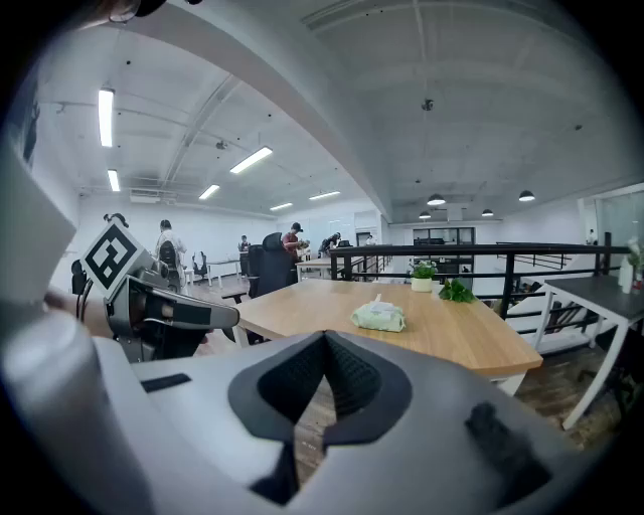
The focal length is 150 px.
Could you tell me how far apart the surface at [360, 195] and the pack near [378, 318] really are?
Around 5.92 metres
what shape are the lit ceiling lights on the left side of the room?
long, thin rectangles
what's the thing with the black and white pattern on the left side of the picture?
a square marker tag
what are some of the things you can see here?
tables, office chair, plants, railing, people, ceiling lights
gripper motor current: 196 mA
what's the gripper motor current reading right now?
196 mA
